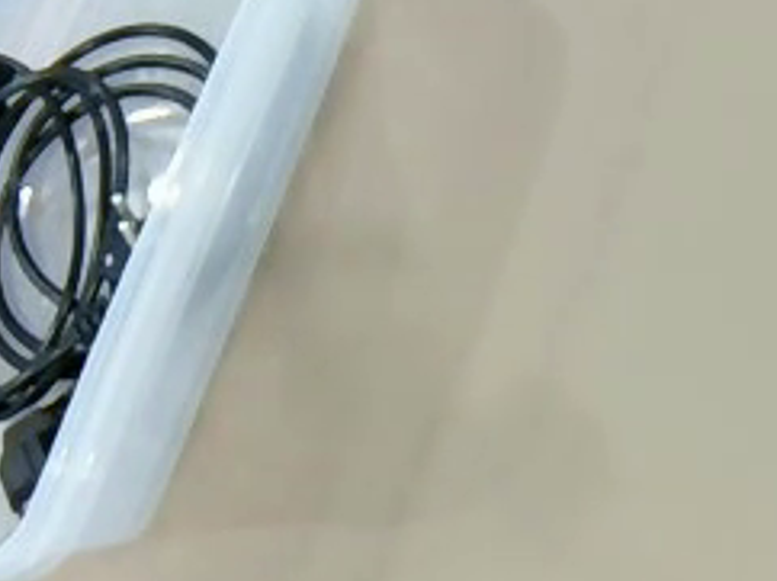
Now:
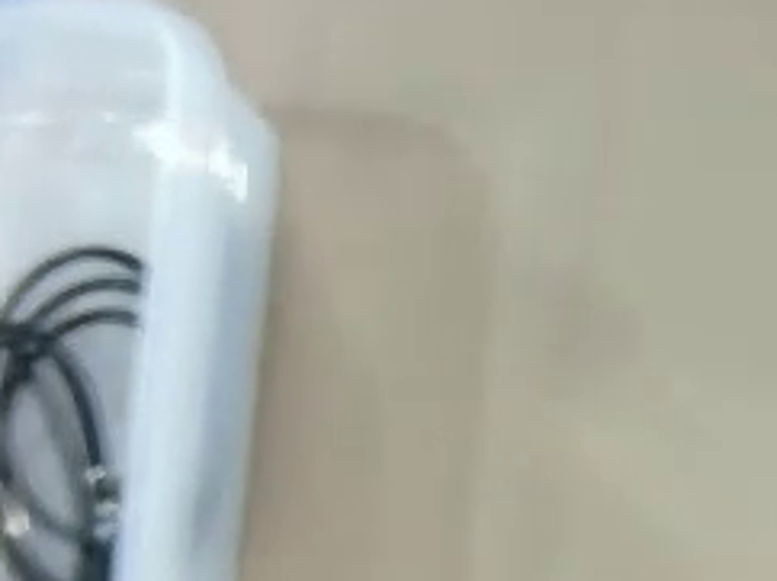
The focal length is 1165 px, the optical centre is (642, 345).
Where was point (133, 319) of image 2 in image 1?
[187, 96]
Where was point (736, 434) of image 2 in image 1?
[755, 320]
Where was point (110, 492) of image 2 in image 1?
[111, 258]
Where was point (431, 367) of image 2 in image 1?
[468, 202]
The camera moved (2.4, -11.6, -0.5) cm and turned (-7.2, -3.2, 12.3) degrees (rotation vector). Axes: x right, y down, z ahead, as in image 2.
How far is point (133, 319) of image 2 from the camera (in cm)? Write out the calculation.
Same point in image 1: (187, 96)
Lens distortion: too large to triangulate
Depth ≈ 48.3 cm
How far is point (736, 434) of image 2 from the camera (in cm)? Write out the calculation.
Same point in image 1: (755, 320)
Lens distortion: small
Corrected for the turn = (755, 320) rotated by (7.2, 3.2, -12.3) degrees = (798, 142)
Disparity in y = 142 − 434 = -292 px
Pixels from centre = 142 − 345 = -203 px
Depth = (focal length × move down − pixels from centre × move ahead) ÷ disparity = (1165 × (-11.6) − (-203) × (-0.5)) ÷ (-292) = (-13514 − 101.5) ÷ (-292) = -13615.5 ÷ (-292) = 46.6 cm
